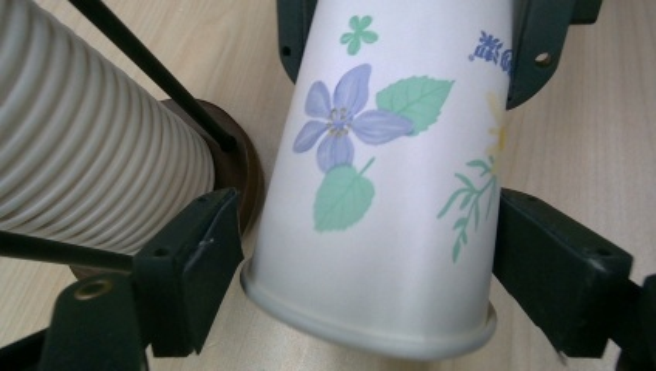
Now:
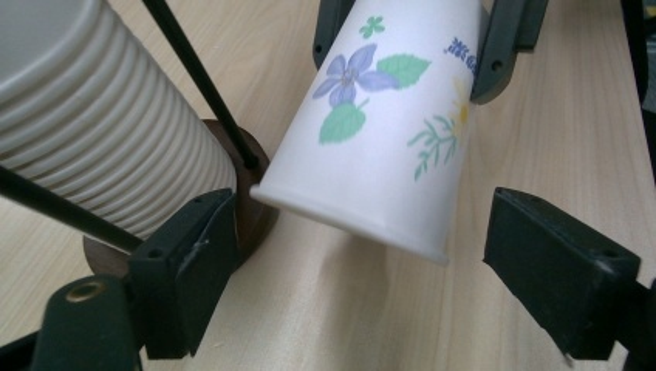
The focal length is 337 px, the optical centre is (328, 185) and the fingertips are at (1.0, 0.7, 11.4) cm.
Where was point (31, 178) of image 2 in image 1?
out of view
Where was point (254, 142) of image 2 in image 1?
[228, 120]
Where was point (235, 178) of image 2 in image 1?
[212, 165]
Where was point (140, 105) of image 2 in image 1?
[86, 112]
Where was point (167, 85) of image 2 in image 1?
[118, 84]
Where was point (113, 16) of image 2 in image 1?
[27, 7]
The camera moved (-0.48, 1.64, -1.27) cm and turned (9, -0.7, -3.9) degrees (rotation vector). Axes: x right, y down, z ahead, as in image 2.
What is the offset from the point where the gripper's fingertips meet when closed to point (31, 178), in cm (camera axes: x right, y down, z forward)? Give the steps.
In image 1: out of view, so can't triangulate
Estimated depth ≈ 9.8 cm
Right of the camera = (x - centre x) · depth / focal length = (31 - 328) · 9.8 / 337 = -8.6 cm
Down from the camera = (y - centre y) · depth / focal length = (178 - 185) · 9.8 / 337 = -0.2 cm
Offset = (right, down, depth) - fingertips = (-8.6, -0.2, 9.8) - (1.0, 0.7, 11.4) = (-9.6, -0.9, -1.6) cm
If I closed now, would that point be between the fingertips? no
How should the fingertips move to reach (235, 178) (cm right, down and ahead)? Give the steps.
In image 1: (212, 165)
Lens distortion: small
Corrected for the turn = (212, 165) rotated by (-9, 0.7, 3.9) degrees = (216, 210)
Shift in y = 210 - 178 = 32 px
Pixels from centre = 210 - 185 = 25 px
Depth = (focal length · move down - pixels from centre · move ahead) / shift = (337 · 1.64 - 25 · (-1.27)) / 32 = (552.68 - (-31.75)) / 32 = 584.43 / 32 = 18.3 cm
Right of the camera = (x - centre x) · depth / focal length = (235 - 328) · 18.3 / 337 = -5.1 cm
Down from the camera = (y - centre y) · depth / focal length = (178 - 185) · 18.3 / 337 = -0.4 cm
Offset = (right, down, depth) - fingertips = (-5.1, -0.4, 18.3) - (1.0, 0.7, 11.4) = (-6.1, -1.1, 6.9) cm
If I closed now, would that point be between the fingertips? no
